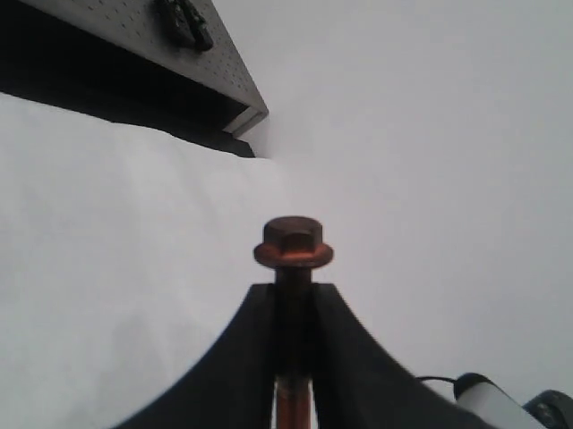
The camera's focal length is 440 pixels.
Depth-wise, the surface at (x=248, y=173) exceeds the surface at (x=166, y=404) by 68.2cm.
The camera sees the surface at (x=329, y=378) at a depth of 8.2cm.
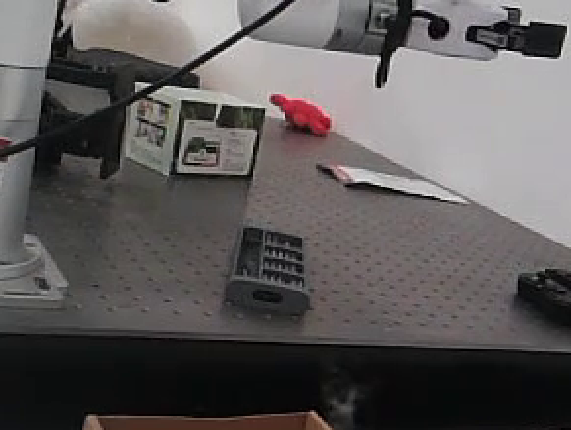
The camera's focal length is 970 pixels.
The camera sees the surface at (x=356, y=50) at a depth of 86.7cm.
